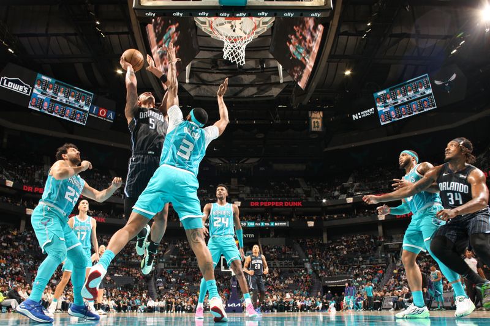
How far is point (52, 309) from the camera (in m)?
8.40
